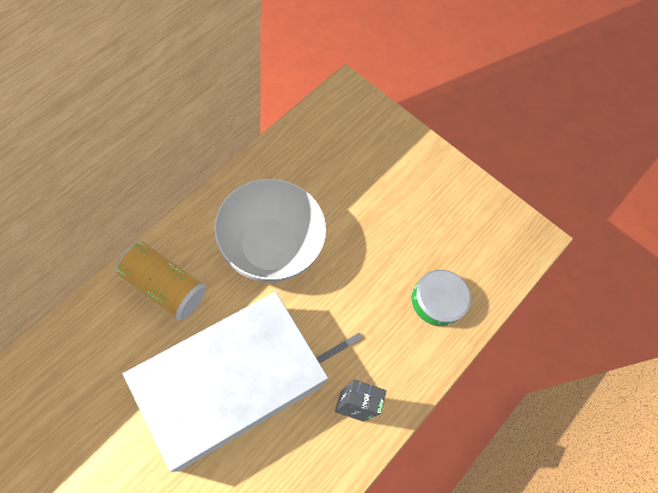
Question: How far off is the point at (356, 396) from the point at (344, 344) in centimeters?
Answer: 14.2 centimeters

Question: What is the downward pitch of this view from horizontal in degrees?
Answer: 65°

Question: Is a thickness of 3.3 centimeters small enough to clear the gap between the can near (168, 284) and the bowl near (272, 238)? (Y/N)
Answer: Y

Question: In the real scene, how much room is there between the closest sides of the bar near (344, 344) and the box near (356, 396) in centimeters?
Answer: 5.1 centimeters

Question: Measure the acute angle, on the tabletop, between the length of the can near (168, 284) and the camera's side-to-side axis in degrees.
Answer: 34°

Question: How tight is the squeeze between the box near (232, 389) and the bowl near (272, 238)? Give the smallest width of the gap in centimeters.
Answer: 2.3 centimeters

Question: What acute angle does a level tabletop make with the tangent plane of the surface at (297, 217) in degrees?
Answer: 46°

